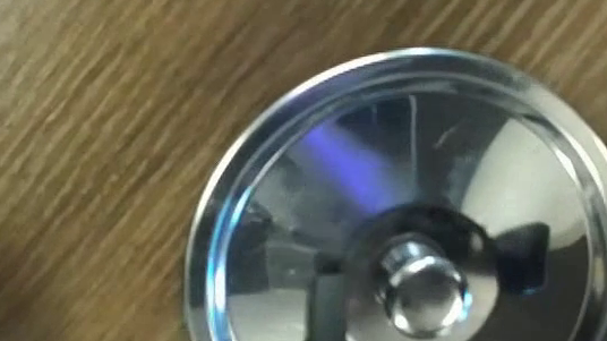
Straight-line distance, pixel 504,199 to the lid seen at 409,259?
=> 0.9 inches.
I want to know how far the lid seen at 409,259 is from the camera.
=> 6.5 inches.
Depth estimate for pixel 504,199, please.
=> 6.5 inches.
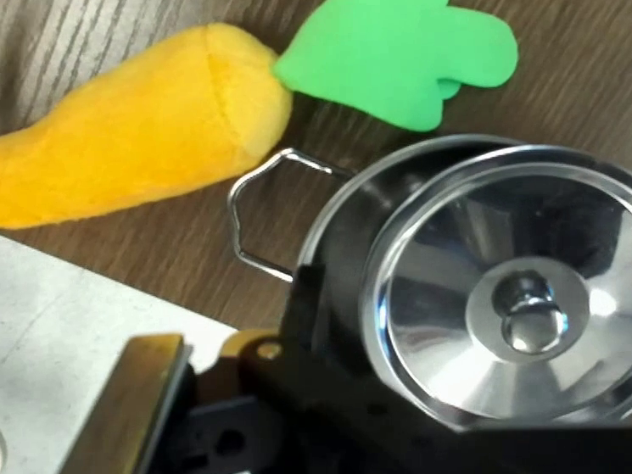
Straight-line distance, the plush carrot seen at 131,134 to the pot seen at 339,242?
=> 2.4 inches.
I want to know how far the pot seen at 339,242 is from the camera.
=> 7.0 inches.
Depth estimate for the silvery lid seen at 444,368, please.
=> 7.1 inches.
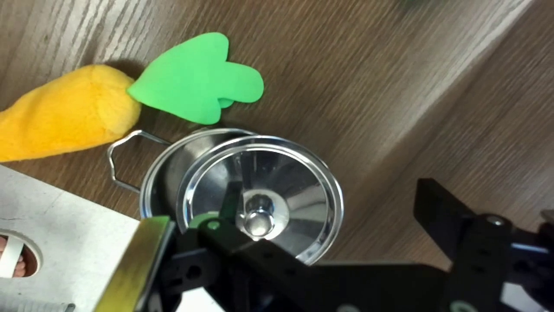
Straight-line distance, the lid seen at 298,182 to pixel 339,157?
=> 2.1 inches.
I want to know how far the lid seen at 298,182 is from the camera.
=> 7.0 inches.
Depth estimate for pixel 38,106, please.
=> 6.1 inches.
